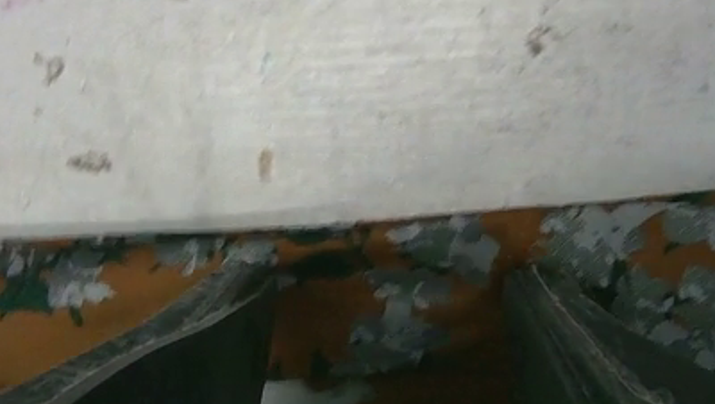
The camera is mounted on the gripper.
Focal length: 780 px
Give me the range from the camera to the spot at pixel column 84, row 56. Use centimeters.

17.7 cm

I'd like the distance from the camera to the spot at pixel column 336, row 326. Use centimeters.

16.0 cm

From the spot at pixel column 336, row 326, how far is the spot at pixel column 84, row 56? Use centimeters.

8.3 cm

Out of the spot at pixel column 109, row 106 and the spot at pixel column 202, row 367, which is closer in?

The spot at pixel column 202, row 367

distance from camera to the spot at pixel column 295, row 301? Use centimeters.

16.2 cm

